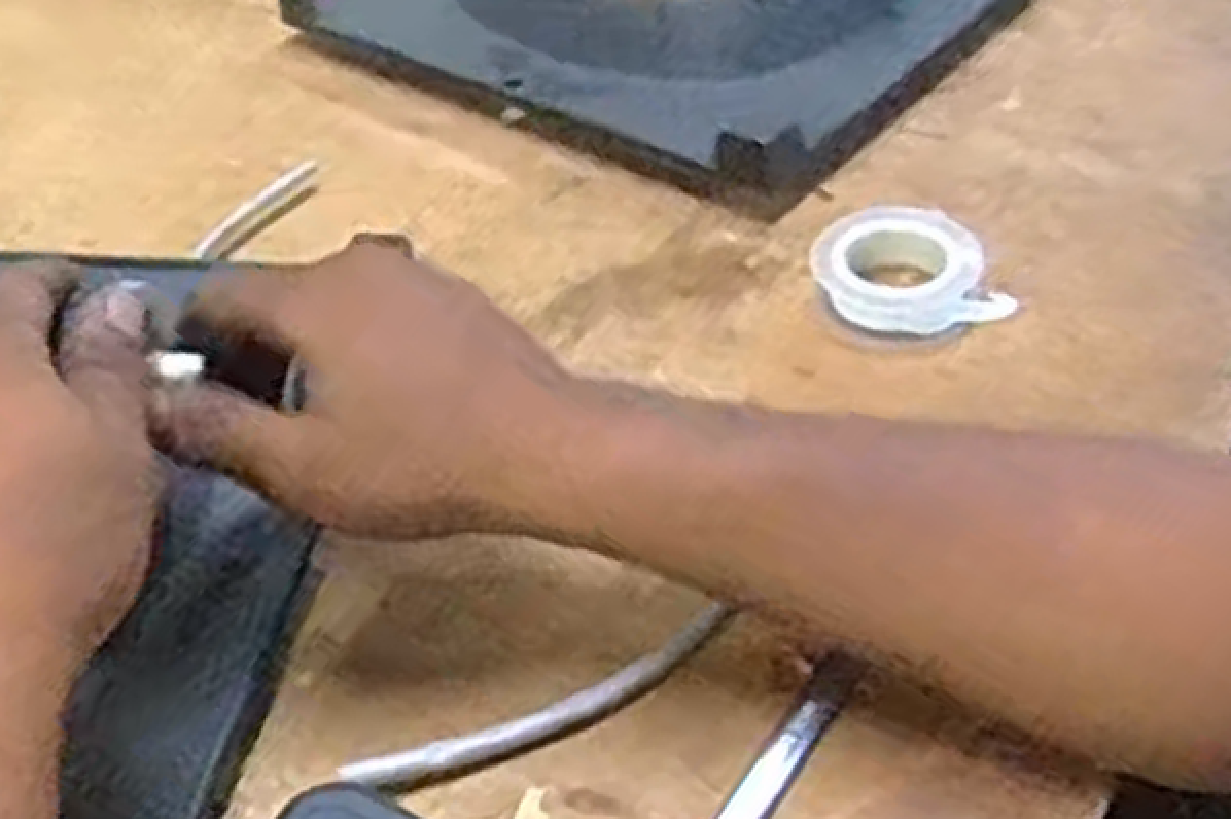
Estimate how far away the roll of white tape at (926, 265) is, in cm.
57.4
